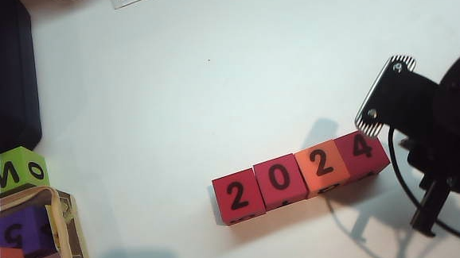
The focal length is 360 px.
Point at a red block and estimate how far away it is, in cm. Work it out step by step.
Position in the image: (280, 180)
Opposite edges: (273, 159), (288, 203)
Size in the image = √((288 − 273)² + (203 − 159)²) = 46 px
Actual size ≈ 5.4 cm
Depth = focal length × actual size / size in the image = 360 × 5.4 / 46 = 42.3 cm
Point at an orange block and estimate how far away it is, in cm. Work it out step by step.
Position in the image: (322, 167)
Opposite edges: (313, 146), (330, 189)
Size in the image = √((330 − 313)² + (189 − 146)²) = 46 px
Actual size ≈ 5.4 cm
Depth = focal length × actual size / size in the image = 360 × 5.4 / 46 = 42.3 cm
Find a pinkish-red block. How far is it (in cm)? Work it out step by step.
Position in the image: (363, 154)
Opposite edges: (353, 132), (368, 175)
Size in the image = √((368 − 353)² + (175 − 132)²) = 46 px
Actual size ≈ 5.4 cm
Depth = focal length × actual size / size in the image = 360 × 5.4 / 46 = 42.3 cm
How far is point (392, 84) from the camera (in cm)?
30.4
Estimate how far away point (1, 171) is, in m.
0.440
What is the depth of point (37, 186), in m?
0.450
